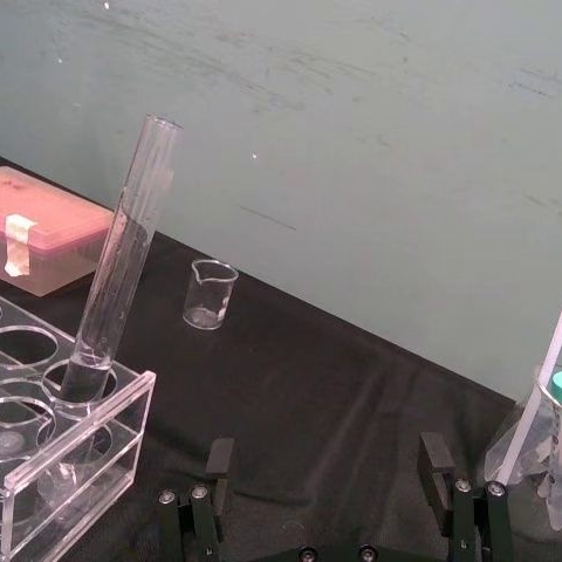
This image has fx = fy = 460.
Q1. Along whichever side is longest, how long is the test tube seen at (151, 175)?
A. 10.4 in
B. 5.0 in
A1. B

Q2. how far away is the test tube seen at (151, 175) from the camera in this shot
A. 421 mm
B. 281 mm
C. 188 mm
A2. C

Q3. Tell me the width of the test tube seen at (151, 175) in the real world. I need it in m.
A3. 0.017 m

